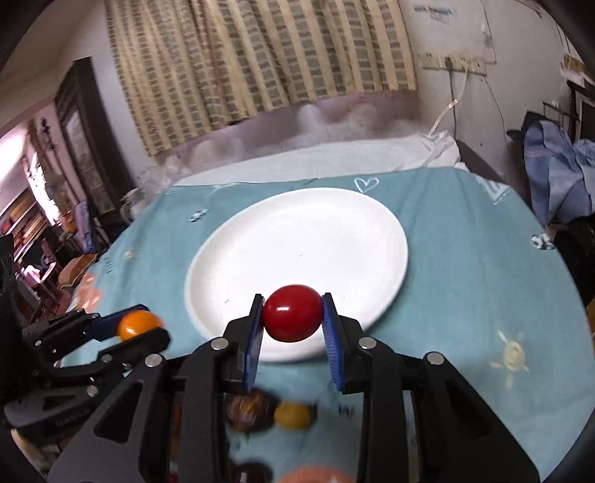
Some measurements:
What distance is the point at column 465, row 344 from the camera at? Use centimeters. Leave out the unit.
12.9
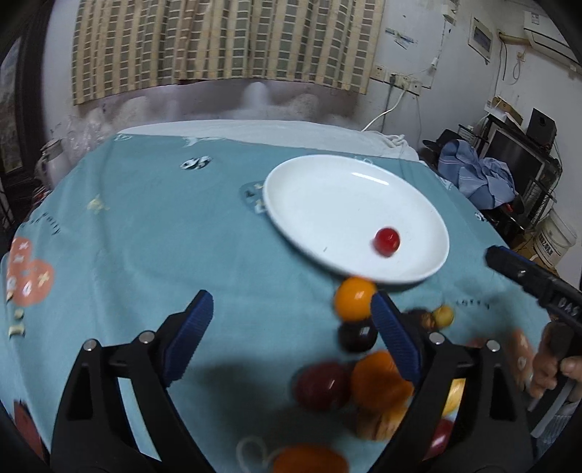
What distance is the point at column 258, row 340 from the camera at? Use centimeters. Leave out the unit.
16.0
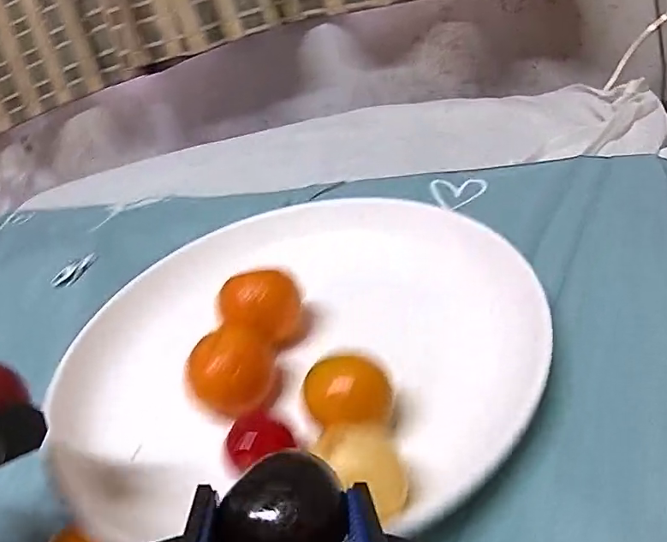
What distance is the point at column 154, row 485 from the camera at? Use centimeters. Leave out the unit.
21.6
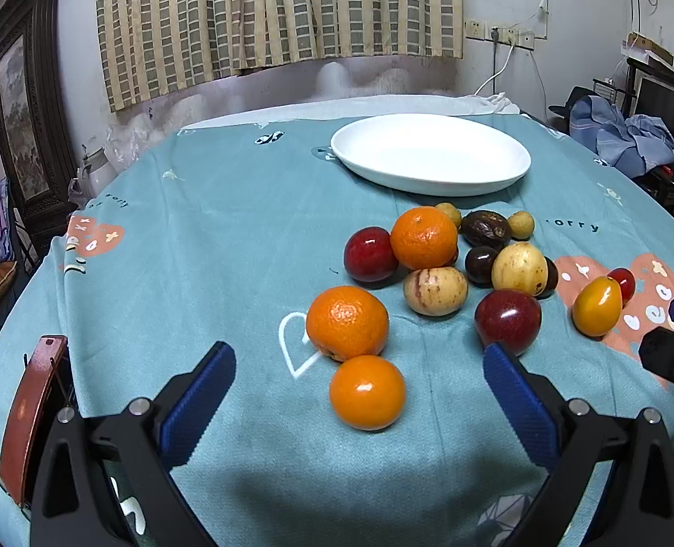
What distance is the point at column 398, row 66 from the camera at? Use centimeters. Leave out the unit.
96.6
